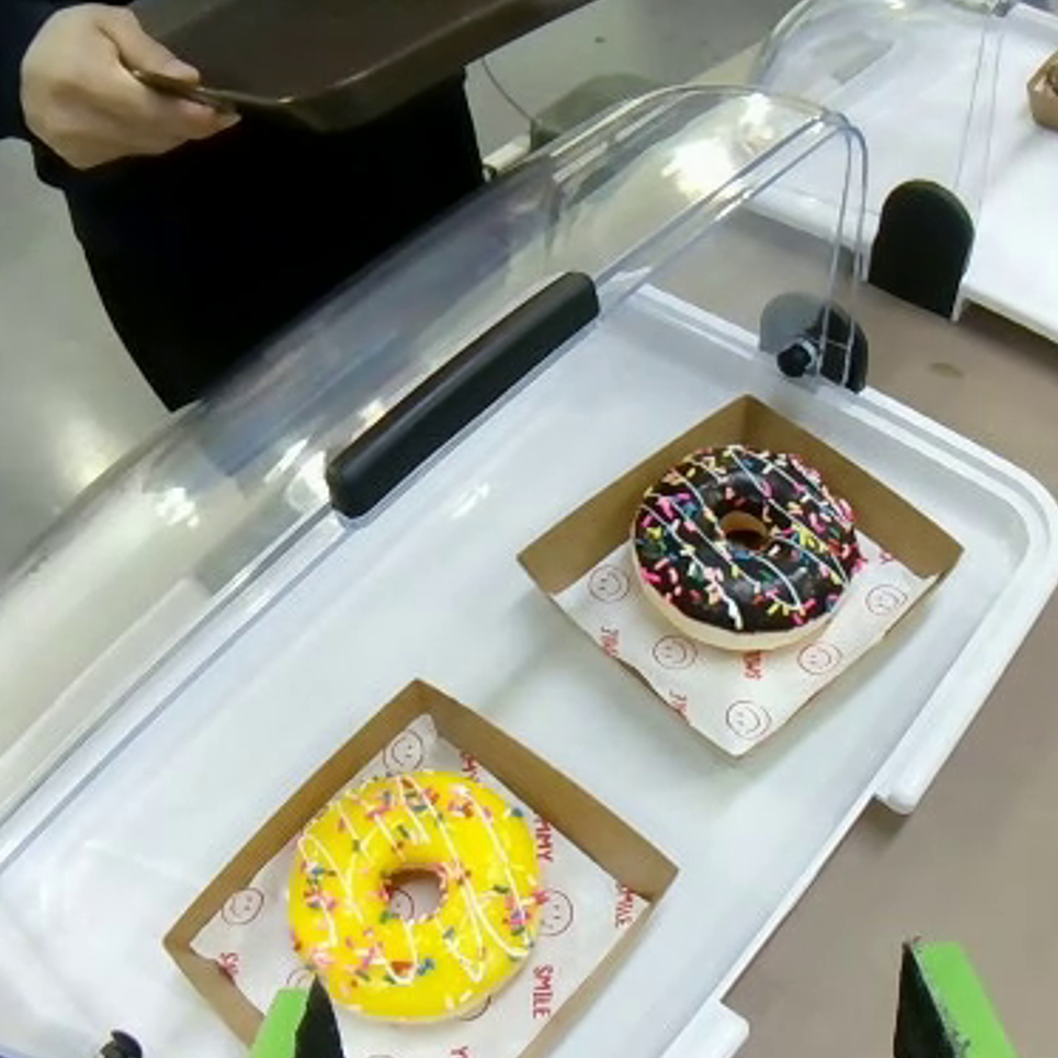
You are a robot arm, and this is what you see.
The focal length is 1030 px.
Q1. How far should the jaws open to grab the yellow donut seen at (390, 968)? A rough figure will do. Use a full sentence.
A1. The real-world width of the yellow donut seen at (390, 968) is close to 9 centimeters.

Q2. Please report the distance between the lens and the cardboard box seen at (543, 787). A rough figure will do. Use a full sentence.
A2. The cardboard box seen at (543, 787) sits 38 centimeters from the camera.

